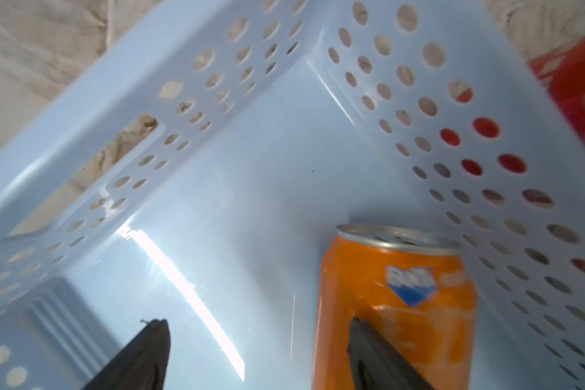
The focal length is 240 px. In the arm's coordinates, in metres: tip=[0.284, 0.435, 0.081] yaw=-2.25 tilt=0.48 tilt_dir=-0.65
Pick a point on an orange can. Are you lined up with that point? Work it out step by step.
Orange can: pixel (393, 276)
Spot straight below the gripper: (262, 281)
Gap right in the picture ≈ 0.051 m
Gap up in the picture ≈ 0.021 m
Picture right, in the arm's axes = (cos(yaw), sin(yaw)) = (cos(-2.25), sin(-2.25)) = (-0.628, -0.778)
Picture up, in the arm's axes = (-sin(yaw), cos(yaw)) = (0.778, -0.628)
Move = gap right · picture right + gap up · picture up = 0.051 · (-0.628, -0.778) + 0.021 · (0.778, -0.628) = (-0.016, -0.053) m
Goal = tip + move = (0.284, 0.435) + (-0.016, -0.053) = (0.268, 0.382) m
Length of the move = √((-0.016)² + (-0.053)²) = 0.055 m
Lined up (within 0.02 m)? 0.055 ≥ 0.02, so no
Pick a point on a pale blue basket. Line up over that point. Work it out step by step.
Pale blue basket: pixel (200, 247)
Spot straight below the gripper: (262, 281)
Gap right in the picture ≈ -0.038 m
Gap up in the picture ≈ 0.020 m
Picture right, in the arm's axes = (cos(yaw), sin(yaw)) = (cos(-2.25), sin(-2.25)) = (-0.628, -0.778)
Picture up, in the arm's axes = (-sin(yaw), cos(yaw)) = (0.778, -0.628)
Move = gap right · picture right + gap up · picture up = -0.038 · (-0.628, -0.778) + 0.020 · (0.778, -0.628) = (0.039, 0.017) m
Goal = tip + move = (0.284, 0.435) + (0.039, 0.017) = (0.323, 0.452) m
Length of the move = √(0.039² + 0.017²) = 0.043 m
Lined up to begin with (within 0.02 m)? 0.043 ≥ 0.02, so no
